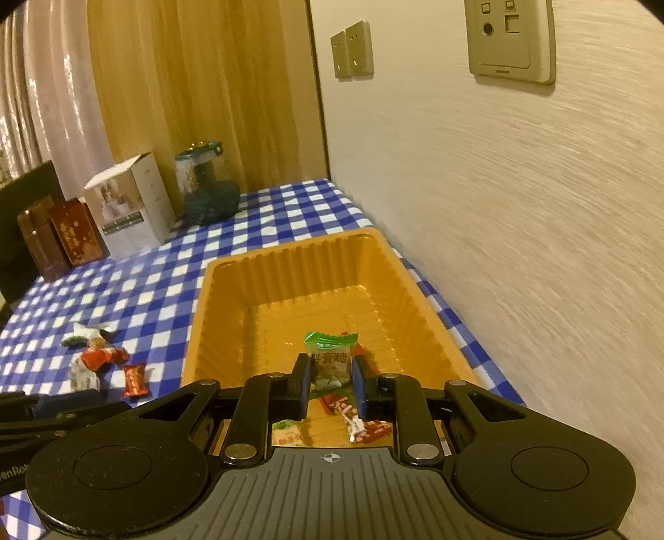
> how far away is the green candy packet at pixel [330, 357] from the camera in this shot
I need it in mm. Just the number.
143
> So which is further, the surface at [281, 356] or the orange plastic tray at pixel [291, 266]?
orange plastic tray at pixel [291, 266]
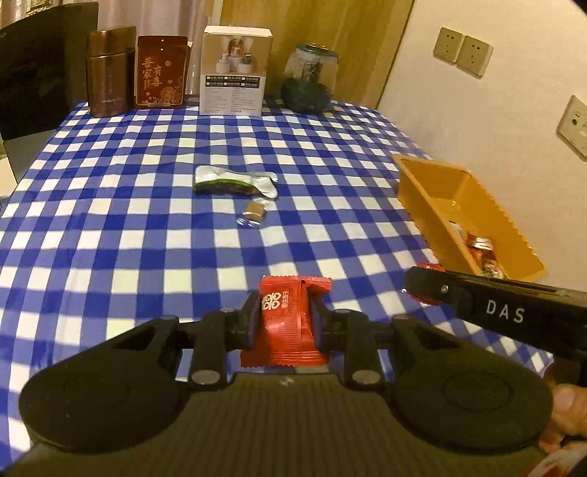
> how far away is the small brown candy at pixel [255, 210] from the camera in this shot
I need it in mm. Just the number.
332
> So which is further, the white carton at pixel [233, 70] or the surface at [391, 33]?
surface at [391, 33]
